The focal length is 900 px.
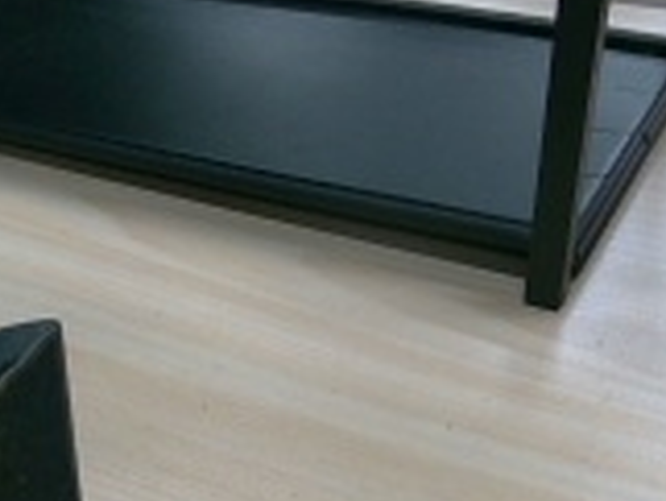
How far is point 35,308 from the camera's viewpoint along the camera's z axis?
0.814 feet

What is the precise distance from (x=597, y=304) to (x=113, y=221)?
0.152m

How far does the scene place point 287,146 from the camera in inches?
12.45

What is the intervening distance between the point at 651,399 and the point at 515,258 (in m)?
0.069

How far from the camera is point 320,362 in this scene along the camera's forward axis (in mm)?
225

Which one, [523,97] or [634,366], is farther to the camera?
[523,97]

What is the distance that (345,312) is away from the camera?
24.4cm

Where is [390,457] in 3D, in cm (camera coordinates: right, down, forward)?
(1.3, 4.5, 19.4)

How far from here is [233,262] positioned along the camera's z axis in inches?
10.58

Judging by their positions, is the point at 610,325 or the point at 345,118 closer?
the point at 610,325

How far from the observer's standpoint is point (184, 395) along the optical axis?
212 mm

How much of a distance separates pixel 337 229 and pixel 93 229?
77 mm

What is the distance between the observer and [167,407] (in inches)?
8.20

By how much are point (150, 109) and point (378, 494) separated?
20.8 centimetres

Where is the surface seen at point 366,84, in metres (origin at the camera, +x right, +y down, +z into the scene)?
(0.014, -0.067, 0.369)

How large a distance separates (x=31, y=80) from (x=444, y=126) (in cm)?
17.1

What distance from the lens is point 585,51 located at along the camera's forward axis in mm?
212

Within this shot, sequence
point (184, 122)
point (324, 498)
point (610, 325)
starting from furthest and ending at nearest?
point (184, 122) > point (610, 325) > point (324, 498)

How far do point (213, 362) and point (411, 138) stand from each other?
13.1 cm

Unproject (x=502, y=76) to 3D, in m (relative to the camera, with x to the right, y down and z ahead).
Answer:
(0.072, -0.073, 0.379)

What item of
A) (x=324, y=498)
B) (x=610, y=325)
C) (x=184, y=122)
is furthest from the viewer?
(x=184, y=122)

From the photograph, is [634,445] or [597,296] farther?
[597,296]

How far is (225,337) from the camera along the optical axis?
23.5 centimetres
